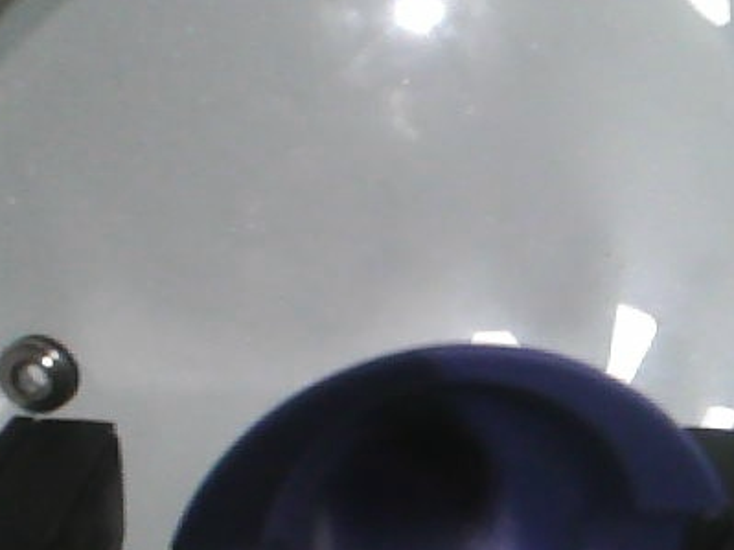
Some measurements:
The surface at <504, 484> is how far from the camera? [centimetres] 10.2 centimeters
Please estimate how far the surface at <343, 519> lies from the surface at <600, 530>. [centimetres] 2.9 centimeters
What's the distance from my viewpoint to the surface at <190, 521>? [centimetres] 9.8 centimeters
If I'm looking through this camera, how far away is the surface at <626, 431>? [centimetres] 9.3 centimeters
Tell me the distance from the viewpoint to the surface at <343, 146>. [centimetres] 13.9 centimeters
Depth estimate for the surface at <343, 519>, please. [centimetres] 10.3 centimeters
